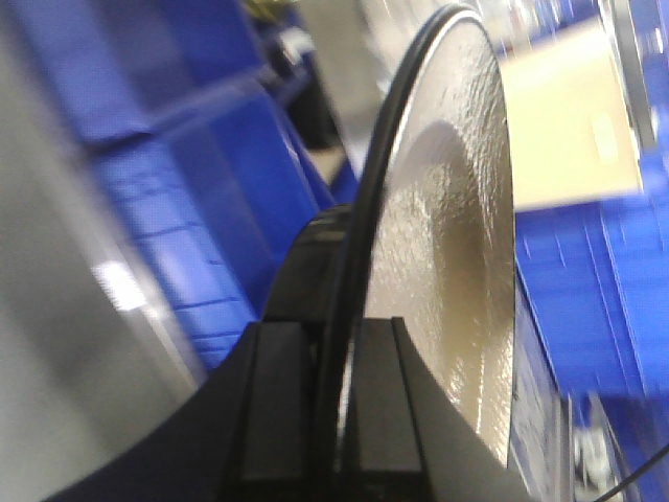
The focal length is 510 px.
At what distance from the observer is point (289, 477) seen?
0.07m

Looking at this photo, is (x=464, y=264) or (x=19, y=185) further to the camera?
(x=19, y=185)

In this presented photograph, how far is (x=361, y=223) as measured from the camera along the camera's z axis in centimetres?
9.4

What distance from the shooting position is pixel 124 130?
785mm

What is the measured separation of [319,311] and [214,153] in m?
0.87

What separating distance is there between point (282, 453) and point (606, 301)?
111.2 centimetres

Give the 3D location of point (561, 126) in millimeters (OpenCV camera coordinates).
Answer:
(413, -177, 896)

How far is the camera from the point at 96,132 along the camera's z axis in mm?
754

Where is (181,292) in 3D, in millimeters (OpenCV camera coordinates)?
(-238, 108, 879)

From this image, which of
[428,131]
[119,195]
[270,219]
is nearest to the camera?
[428,131]

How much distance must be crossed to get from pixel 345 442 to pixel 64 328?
1.17 metres

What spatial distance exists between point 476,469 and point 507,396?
0.18 m

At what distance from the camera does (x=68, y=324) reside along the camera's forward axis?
1.11 meters

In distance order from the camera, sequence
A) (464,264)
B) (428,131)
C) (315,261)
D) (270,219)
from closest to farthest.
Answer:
1. (315,261)
2. (428,131)
3. (464,264)
4. (270,219)

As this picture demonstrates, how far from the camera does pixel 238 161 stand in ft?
3.15

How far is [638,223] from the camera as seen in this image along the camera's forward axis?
3.080 feet

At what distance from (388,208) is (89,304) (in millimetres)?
1118

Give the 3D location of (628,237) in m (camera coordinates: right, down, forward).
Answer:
(0.563, 0.017, 0.956)

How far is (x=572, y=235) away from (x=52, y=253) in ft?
3.42

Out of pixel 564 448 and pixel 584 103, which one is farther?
pixel 564 448

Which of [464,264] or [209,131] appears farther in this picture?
[209,131]

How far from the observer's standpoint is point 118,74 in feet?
2.39

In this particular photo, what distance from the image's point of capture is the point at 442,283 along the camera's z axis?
0.21 meters
